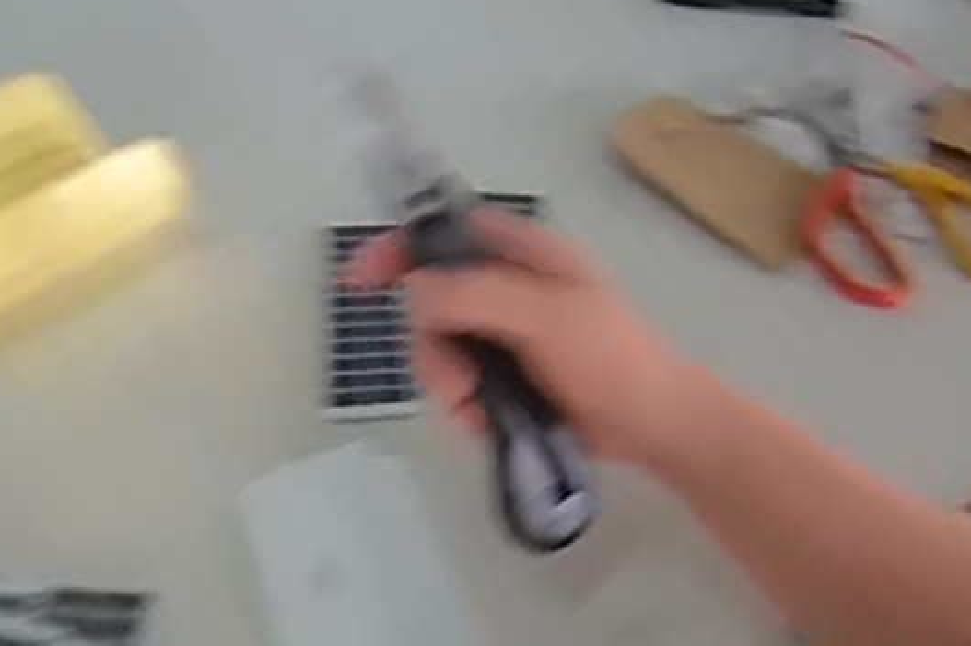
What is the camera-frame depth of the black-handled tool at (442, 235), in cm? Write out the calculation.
Edge pixels: (379, 75), (565, 550)
Actual size across the view ~ 18.2 cm
Apparent size = sqrt((565 - 379)**2 + (550 - 75)**2) = 510 px
Focal length ~ 1210 px
Depth = focal length * actual size / apparent size = 1210 * 18.2 / 510 = 43.2 cm
